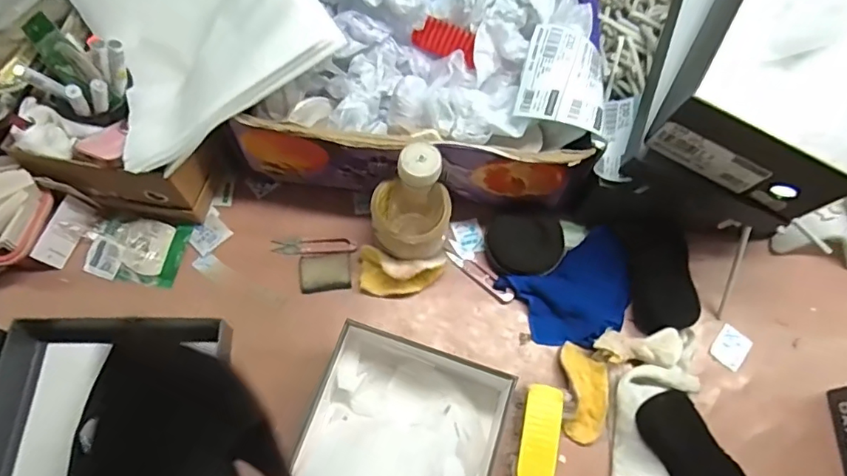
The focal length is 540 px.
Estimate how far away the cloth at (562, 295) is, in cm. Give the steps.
Edge pixels: (496, 289), (609, 232)
Real span ~ 14.6 cm
Span in the image = sqrt((609 - 496)**2 + (289 - 232)**2) = 127 px
Depth = focal length * real span / span in the image = 540 * 14.6 / 127 = 62.1 cm
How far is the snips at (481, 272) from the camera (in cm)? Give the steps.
Edge pixels: (445, 245), (510, 302)
Real span ~ 10.3 cm
Span in the image = sqrt((510 - 445)**2 + (302 - 245)**2) = 86 px
Depth = focal length * real span / span in the image = 540 * 10.3 / 86 = 64.7 cm
